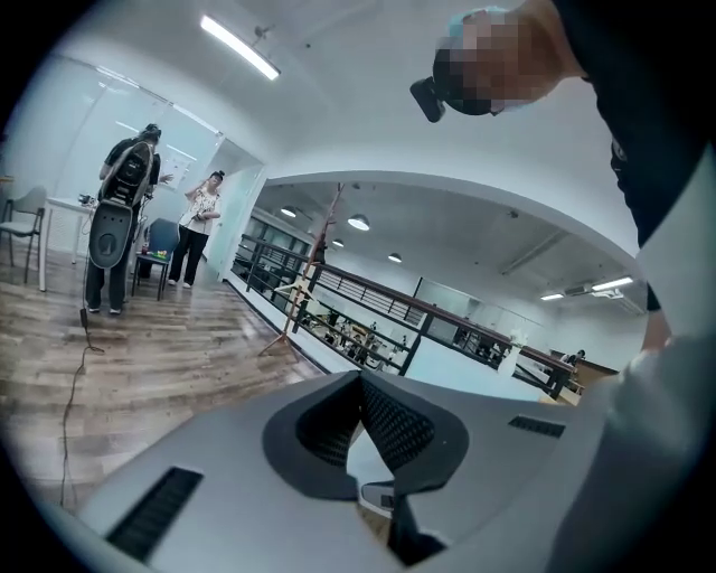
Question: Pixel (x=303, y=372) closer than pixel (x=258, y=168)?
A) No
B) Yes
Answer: B

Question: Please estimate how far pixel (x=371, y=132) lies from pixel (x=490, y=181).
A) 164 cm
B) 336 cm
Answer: A

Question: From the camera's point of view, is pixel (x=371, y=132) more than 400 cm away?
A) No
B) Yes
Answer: A

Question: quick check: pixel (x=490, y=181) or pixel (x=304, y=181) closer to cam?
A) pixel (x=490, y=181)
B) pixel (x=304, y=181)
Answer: A

